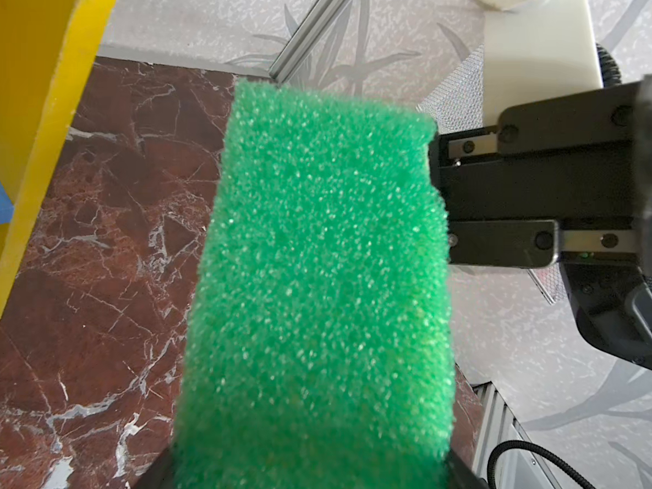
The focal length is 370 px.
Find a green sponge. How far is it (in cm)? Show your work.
Location: (315, 420)
Opposite edges: (192, 309), (450, 345)
Apparent size = sqrt((450 - 192)^2 + (345 - 309)^2) = 260 px
Actual size ≈ 6.4 cm
Depth = focal length * actual size / apparent size = 370 * 6.4 / 260 = 9.1 cm
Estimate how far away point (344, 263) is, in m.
0.096
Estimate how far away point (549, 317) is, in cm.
63.7
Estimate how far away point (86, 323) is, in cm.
30.5
